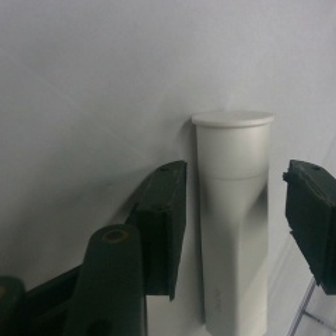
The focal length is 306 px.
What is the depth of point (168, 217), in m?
0.07
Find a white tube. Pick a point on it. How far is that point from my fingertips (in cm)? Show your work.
Where the fingertips would meet: at (233, 185), depth ≈ 11.2 cm
White tube: at (233, 210), depth ≈ 8.8 cm
Ahead = object depth - fingertip depth = 8.8 - 11.2 = -2.4 cm
Right of the fingertips ≈ -0.2 cm
Down from the fingertips ≈ 0.6 cm
Total distance = √(ahead² + right² + down²) = √((-2.4)² + (-0.2)² + 0.6²) = 2.5 cm
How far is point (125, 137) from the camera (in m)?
0.09
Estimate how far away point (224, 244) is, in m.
0.09
